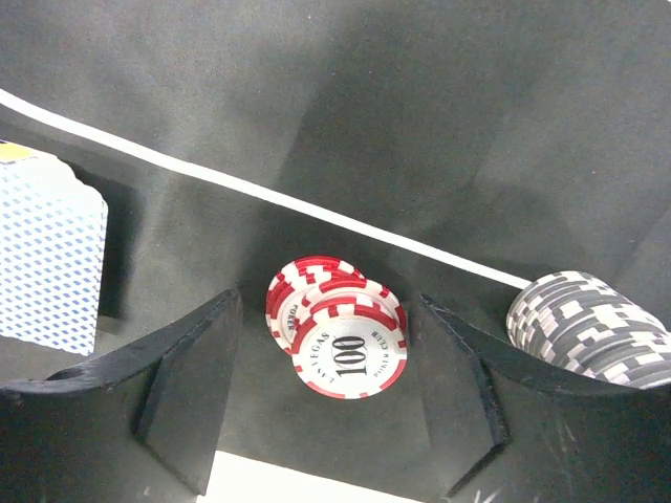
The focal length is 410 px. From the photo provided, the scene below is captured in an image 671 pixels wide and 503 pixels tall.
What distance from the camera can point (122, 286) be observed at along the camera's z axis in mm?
156

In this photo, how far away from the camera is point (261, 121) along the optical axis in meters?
0.13

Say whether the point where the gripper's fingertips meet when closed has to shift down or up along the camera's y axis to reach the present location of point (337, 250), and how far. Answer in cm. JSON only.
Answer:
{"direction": "up", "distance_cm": 1.8}

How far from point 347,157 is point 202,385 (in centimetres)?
8.0

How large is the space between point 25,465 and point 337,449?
0.534 ft

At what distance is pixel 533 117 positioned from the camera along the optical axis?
12.7 cm

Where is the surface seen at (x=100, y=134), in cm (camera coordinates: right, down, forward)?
(-7.5, -3.7, 13.1)

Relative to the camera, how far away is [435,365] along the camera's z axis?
0.11 m

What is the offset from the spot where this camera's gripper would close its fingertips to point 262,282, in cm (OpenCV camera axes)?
(-2.3, -0.7, 0.4)

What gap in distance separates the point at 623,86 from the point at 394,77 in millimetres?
69

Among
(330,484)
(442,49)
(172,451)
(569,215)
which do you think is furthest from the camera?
(330,484)

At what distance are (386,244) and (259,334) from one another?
2.46 inches

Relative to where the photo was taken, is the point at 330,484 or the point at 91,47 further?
the point at 330,484

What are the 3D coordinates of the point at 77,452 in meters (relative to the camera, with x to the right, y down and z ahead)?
(-0.036, 0.028, 0.057)

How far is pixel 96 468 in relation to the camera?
0.06 metres

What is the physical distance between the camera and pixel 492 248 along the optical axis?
0.15 metres

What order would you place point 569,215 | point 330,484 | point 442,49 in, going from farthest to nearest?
1. point 330,484
2. point 569,215
3. point 442,49

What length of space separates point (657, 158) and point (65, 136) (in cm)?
19.1

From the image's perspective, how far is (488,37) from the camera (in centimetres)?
11.7

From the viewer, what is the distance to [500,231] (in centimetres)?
14.3

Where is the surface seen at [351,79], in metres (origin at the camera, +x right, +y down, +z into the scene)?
(0.006, -0.051, 0.123)

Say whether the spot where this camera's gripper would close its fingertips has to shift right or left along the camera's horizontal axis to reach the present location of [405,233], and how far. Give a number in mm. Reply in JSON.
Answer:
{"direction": "right", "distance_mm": 28}

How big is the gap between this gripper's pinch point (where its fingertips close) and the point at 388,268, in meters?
0.03

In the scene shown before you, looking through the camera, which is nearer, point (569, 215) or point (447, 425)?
point (447, 425)

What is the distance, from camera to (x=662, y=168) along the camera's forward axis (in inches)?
5.23

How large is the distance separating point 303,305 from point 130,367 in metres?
0.07

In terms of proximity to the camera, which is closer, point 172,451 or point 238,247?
point 172,451
